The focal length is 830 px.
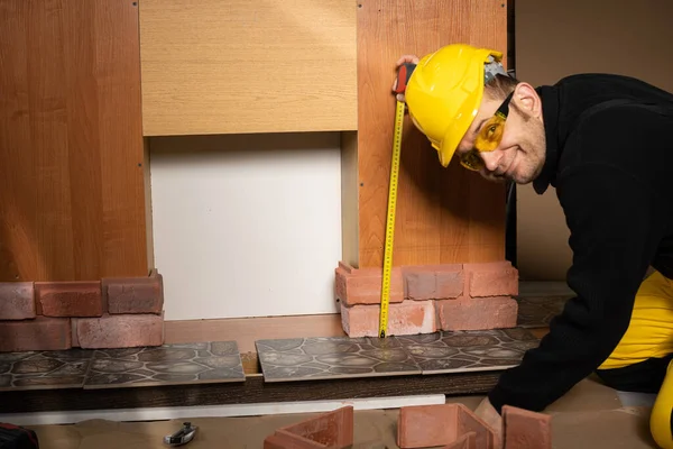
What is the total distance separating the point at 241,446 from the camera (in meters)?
2.30

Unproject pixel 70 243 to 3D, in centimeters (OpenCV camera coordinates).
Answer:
(-90, 6, 281)

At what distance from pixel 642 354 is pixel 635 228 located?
830mm

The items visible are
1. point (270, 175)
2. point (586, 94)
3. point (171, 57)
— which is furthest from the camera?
point (270, 175)

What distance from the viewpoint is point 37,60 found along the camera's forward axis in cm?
272

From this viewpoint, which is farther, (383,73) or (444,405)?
(383,73)

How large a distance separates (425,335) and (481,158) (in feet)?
3.20

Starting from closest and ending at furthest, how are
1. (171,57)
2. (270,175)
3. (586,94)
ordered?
(586,94) < (171,57) < (270,175)

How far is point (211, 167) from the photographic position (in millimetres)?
3242

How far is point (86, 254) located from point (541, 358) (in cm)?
156

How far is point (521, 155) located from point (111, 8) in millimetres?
1442

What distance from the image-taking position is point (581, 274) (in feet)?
6.42

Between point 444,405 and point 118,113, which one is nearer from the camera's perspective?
point 444,405

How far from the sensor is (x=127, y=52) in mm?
2746

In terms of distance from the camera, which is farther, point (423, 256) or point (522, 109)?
point (423, 256)

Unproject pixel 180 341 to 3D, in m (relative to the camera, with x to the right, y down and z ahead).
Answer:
(-0.56, 0.42, 2.96)

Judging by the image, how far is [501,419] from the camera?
2125 mm

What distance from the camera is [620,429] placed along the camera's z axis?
7.76ft

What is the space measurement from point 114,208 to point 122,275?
0.76 ft

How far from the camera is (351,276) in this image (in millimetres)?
2932

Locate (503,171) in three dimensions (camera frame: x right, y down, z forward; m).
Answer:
(0.43, -0.14, 2.17)

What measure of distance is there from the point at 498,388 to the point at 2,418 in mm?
1433

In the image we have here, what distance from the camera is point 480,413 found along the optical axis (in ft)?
7.47
